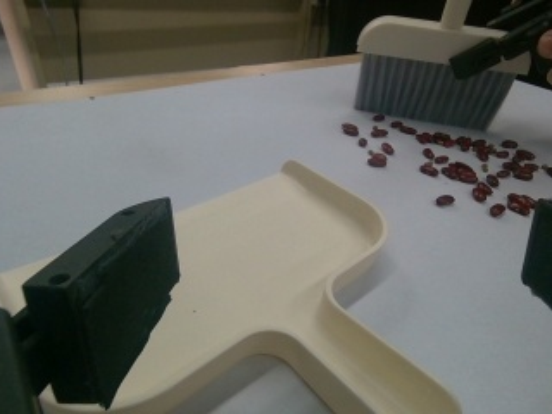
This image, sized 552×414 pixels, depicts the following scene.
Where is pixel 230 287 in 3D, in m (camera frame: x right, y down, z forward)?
(-0.021, 0.038, 0.182)

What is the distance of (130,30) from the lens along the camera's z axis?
4.617 feet

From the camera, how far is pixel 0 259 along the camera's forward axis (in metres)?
0.19

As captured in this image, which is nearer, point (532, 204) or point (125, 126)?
point (532, 204)

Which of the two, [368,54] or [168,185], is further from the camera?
[368,54]

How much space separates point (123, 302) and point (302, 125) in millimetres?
302

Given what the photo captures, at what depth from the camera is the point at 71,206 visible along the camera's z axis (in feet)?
0.75

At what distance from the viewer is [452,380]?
0.15 metres

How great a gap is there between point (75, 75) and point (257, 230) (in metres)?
1.44

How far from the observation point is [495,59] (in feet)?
1.02

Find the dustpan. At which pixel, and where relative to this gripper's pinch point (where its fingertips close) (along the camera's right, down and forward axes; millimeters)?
(273, 259), offset (-21, 20, 87)

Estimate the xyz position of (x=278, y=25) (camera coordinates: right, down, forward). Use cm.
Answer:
(1.5, -84.8, 174.5)

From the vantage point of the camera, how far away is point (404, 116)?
0.39 metres

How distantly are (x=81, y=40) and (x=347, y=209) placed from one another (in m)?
1.43

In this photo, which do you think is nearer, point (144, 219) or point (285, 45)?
point (144, 219)

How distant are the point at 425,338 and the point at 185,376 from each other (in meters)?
0.10

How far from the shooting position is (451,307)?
0.587ft

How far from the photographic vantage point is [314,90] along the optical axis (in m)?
0.45

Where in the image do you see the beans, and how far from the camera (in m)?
(463, 164), 0.303 m
